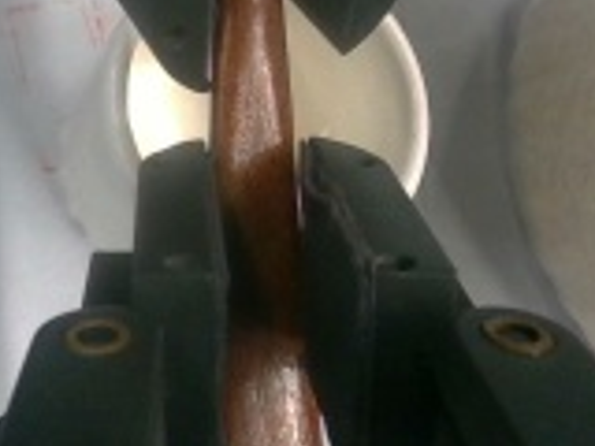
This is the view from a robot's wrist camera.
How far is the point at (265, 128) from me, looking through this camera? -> 0.095m
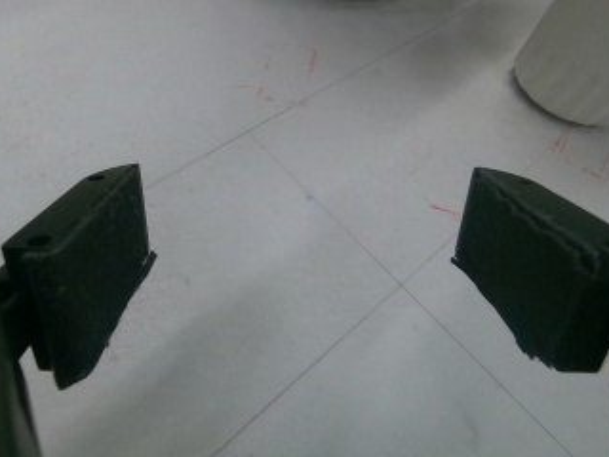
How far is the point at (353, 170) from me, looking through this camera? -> 0.181m
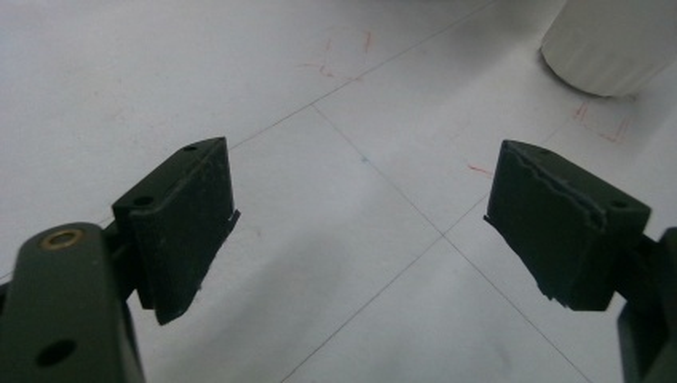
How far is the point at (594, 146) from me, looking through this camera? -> 0.182m
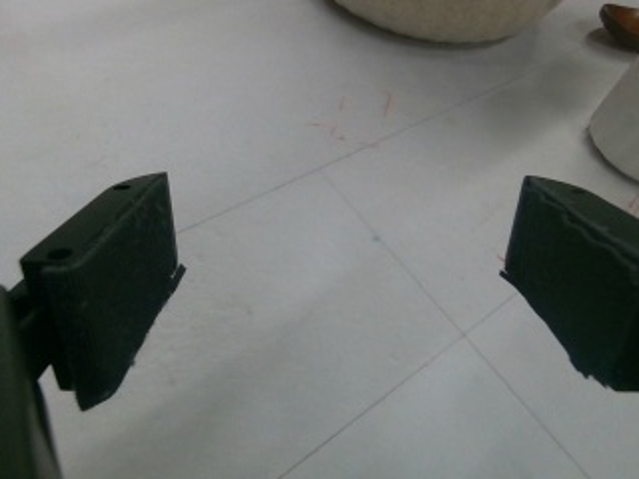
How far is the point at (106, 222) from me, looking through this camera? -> 0.079m
